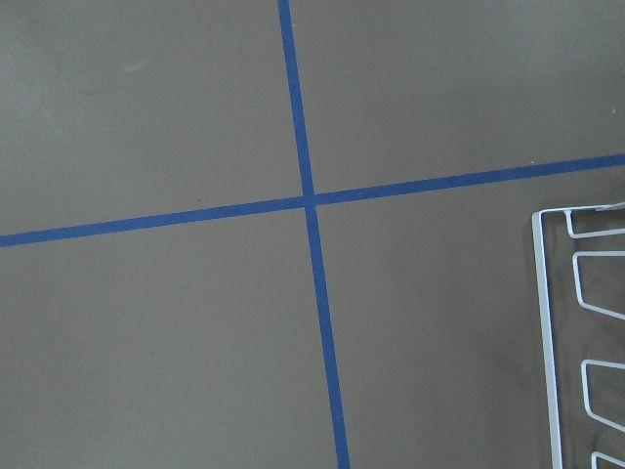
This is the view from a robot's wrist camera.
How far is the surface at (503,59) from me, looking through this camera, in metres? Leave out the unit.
0.404
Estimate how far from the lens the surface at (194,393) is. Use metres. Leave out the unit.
0.394
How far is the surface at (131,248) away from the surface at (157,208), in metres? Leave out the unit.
0.043
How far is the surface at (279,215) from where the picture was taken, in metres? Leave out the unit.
0.402
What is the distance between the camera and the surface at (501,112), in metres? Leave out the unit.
0.401
